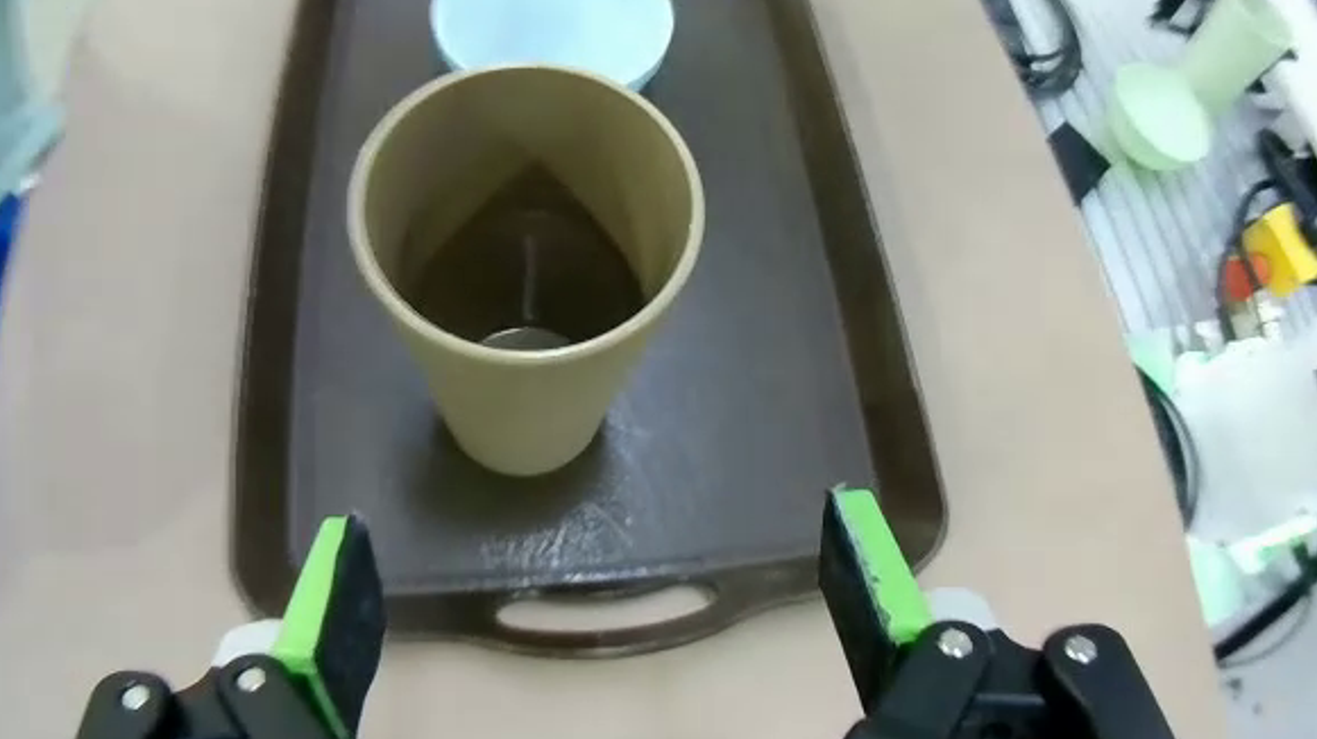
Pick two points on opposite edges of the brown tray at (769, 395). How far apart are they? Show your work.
True span: about 28.4 cm
Edge pixels: (252, 269), (885, 269)
Span in the image = 885 - 252 = 633 px
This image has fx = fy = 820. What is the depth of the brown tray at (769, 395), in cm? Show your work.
Depth = focal length * true span / span in the image = 820 * 28.4 / 633 = 36.8 cm
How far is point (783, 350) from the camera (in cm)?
37.1
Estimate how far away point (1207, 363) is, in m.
0.541
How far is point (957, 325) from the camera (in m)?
0.398
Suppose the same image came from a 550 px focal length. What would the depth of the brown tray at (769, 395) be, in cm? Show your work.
Depth = focal length * true span / span in the image = 550 * 28.4 / 633 = 24.7 cm
